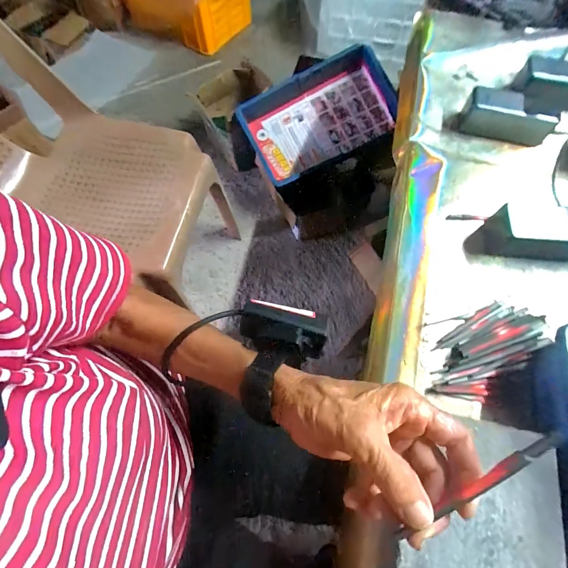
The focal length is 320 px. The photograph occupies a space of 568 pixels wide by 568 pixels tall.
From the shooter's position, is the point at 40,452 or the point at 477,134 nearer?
the point at 40,452

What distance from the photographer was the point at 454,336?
382mm

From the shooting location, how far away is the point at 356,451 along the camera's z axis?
181 millimetres

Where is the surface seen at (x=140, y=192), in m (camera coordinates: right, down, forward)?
(-0.286, -0.182, 0.642)

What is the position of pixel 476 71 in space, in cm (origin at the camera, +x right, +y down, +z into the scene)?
(33.5, -37.1, 56.2)

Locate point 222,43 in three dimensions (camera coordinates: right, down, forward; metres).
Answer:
(-0.259, -1.012, 1.358)

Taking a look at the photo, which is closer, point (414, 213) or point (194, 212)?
point (414, 213)

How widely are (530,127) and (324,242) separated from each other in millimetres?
601

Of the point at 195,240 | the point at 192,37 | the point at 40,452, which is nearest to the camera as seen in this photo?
the point at 40,452

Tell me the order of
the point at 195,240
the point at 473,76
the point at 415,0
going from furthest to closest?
the point at 415,0
the point at 195,240
the point at 473,76

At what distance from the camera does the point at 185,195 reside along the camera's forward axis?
0.629 meters

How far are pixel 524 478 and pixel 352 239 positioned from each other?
30.66 inches

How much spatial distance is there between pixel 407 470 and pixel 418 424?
29mm

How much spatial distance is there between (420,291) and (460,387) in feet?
0.396

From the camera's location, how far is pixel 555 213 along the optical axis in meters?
0.404

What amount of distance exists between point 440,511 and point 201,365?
0.184 m

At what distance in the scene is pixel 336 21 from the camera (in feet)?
3.981

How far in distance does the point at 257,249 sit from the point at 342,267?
280 millimetres

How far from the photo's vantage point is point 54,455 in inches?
7.36

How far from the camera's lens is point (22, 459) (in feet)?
0.549

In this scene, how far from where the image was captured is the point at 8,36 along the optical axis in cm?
53.2

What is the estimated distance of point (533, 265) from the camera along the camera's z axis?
1.355ft

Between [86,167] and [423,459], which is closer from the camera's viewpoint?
[423,459]
